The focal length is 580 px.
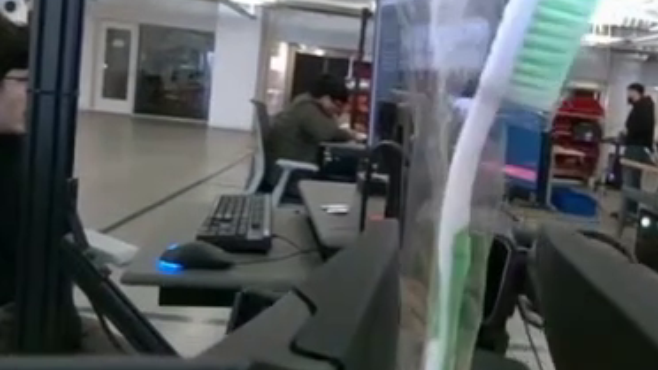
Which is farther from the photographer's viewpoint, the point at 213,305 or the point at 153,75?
the point at 153,75

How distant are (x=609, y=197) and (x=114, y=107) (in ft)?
16.31

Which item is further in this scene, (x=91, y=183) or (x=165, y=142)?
(x=165, y=142)

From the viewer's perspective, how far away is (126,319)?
639 mm

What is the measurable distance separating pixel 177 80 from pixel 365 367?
18.352ft

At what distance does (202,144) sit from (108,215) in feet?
5.43

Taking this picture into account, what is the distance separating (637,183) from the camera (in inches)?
215.45

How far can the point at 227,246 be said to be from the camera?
1.19 meters

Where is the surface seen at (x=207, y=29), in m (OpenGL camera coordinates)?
(-1.069, 1.409, -5.306)

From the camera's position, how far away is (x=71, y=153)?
2.053 feet

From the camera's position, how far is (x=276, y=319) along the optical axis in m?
0.07

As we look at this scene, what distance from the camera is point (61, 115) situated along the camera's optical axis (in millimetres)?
611

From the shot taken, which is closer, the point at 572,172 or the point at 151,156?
the point at 151,156

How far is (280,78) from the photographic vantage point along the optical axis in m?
5.32

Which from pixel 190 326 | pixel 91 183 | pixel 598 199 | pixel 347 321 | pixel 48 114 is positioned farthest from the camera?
pixel 598 199

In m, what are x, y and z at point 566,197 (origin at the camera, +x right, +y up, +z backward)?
(2.678, -0.144, -6.197)

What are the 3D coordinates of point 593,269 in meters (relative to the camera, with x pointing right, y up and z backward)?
(0.038, -0.012, -0.078)

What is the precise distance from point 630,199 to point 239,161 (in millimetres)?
3790

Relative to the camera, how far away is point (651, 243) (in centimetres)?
464.6

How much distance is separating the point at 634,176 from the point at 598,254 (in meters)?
6.24

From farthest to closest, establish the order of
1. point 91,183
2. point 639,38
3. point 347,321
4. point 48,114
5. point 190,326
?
point 639,38, point 91,183, point 190,326, point 48,114, point 347,321

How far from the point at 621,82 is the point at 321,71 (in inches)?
118.49

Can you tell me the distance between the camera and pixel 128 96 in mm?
5460
